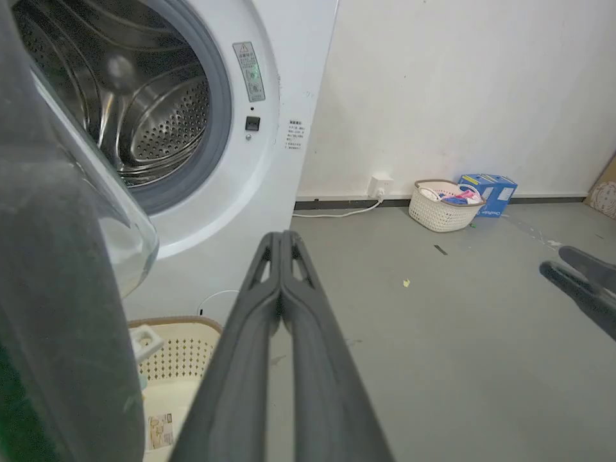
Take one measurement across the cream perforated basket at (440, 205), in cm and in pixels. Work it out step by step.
Actual span ≈ 29.3 cm
Endpoints: (411, 199), (476, 213)
Apparent span = sqrt((476 - 411)^2 + (213 - 199)^2) = 66 px
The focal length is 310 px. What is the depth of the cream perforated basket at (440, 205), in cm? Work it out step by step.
Depth = focal length * actual span / apparent span = 310 * 29.3 / 66 = 137.6 cm
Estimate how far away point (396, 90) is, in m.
1.155
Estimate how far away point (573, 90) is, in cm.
147.8
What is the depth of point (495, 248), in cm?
130.9
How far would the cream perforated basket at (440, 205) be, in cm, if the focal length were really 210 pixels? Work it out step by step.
Depth = focal length * actual span / apparent span = 210 * 29.3 / 66 = 93.2 cm
